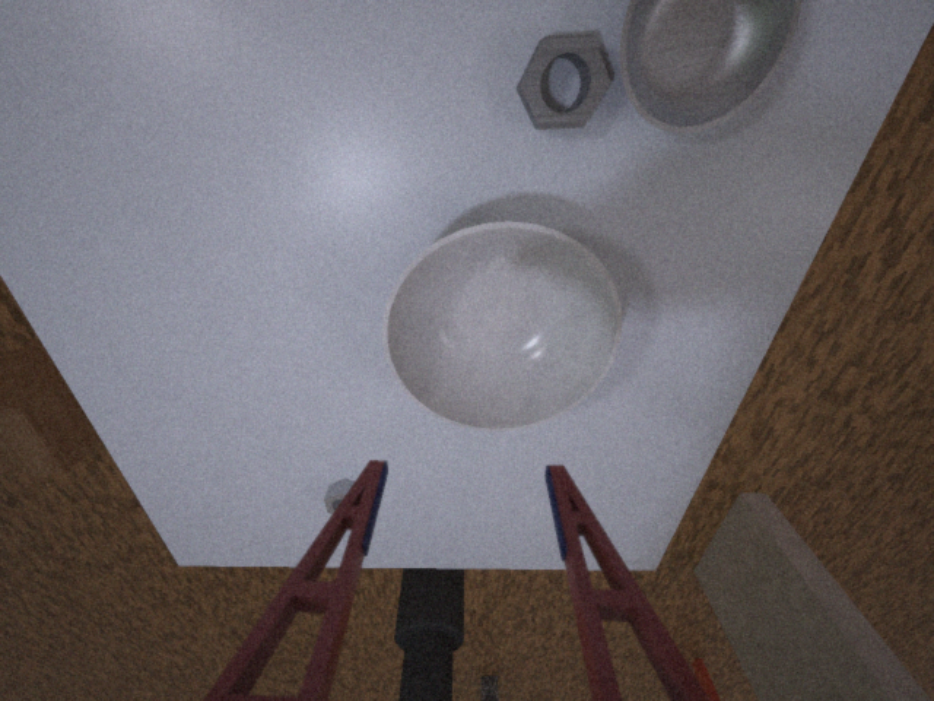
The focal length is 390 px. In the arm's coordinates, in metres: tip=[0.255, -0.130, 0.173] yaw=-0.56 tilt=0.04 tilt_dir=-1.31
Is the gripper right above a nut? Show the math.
Nut: pixel (588, 78)
Going straight down, the gripper lands at: (464, 278)
Offset right in the picture ≈ 0.060 m
Offset up in the picture ≈ 0.111 m
Picture right, in the arm's axes = (cos(yaw), sin(yaw)) = (cos(-0.56), sin(-0.56)) = (0.847, -0.531)
Picture up, in the arm's axes = (-sin(yaw), cos(yaw)) = (0.531, 0.847)
Move = offset right * picture right + offset up * picture up = 0.060 * (0.847, -0.531) + 0.111 * (0.531, 0.847) = (0.110, 0.062) m
New position = tip + move = (0.255, -0.130) + (0.110, 0.062) = (0.365, -0.068) m
Distance to move = sqrt(0.110^2 + 0.062^2) = 0.126 m
Lined up (within 0.02 m)? 0.126 >= 0.02, so no
